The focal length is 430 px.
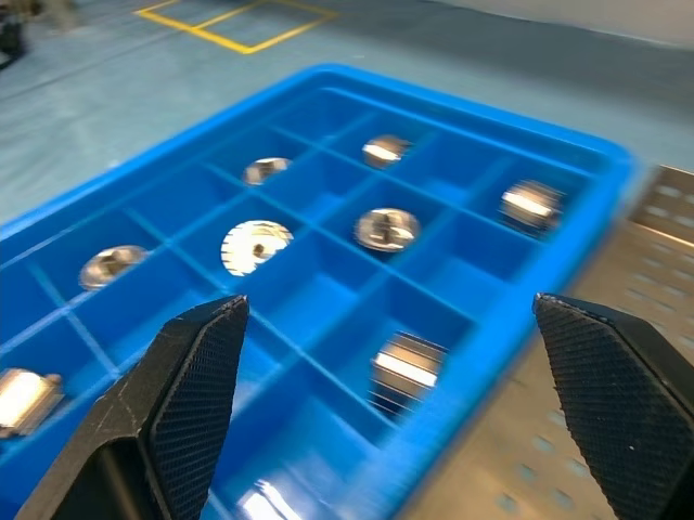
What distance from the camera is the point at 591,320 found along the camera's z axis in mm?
80

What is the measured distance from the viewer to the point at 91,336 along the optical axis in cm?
20.6

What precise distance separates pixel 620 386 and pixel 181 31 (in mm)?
719

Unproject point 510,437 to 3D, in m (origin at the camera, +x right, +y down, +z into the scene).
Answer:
(0.079, 0.083, 0.198)

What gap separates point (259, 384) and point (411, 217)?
0.13 meters

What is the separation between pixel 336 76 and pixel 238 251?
0.17 m

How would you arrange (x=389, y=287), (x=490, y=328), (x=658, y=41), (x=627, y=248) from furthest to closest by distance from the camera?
1. (x=658, y=41)
2. (x=627, y=248)
3. (x=389, y=287)
4. (x=490, y=328)

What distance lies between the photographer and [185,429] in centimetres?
6.8

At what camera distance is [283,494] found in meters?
0.18

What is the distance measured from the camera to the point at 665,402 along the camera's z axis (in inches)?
2.45

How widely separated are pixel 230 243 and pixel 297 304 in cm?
5.1

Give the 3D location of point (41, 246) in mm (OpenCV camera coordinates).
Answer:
(-160, -7, 229)

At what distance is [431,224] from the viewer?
0.25m

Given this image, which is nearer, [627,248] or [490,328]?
[490,328]

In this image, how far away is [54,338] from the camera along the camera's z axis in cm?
20.2

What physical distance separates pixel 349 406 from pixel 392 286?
0.06 meters

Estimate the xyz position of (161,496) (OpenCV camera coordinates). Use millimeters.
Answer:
(-26, 35, 62)

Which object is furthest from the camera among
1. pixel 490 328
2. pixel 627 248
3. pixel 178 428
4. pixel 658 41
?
pixel 658 41

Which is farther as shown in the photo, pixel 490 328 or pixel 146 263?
pixel 146 263

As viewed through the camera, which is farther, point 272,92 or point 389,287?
point 272,92

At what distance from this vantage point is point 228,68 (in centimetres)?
52.3

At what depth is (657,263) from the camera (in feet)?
0.84

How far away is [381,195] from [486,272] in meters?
0.08
